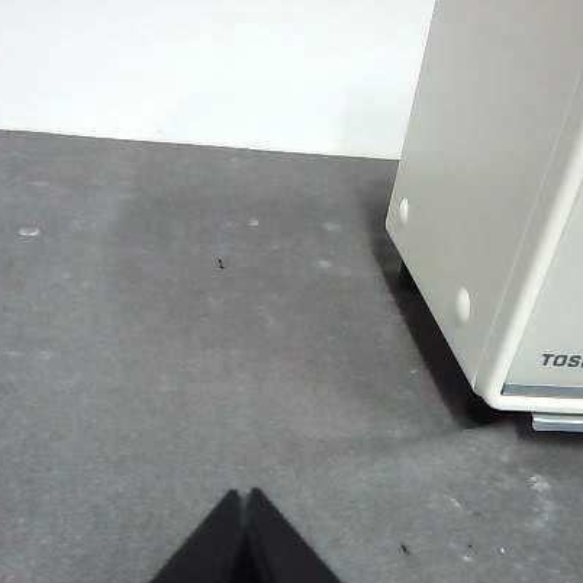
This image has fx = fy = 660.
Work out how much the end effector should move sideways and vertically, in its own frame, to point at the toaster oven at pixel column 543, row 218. Right 4.6 in / up 1.1 in
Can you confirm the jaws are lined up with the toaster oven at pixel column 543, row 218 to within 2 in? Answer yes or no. No
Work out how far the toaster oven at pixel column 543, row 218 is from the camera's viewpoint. 10.3 in
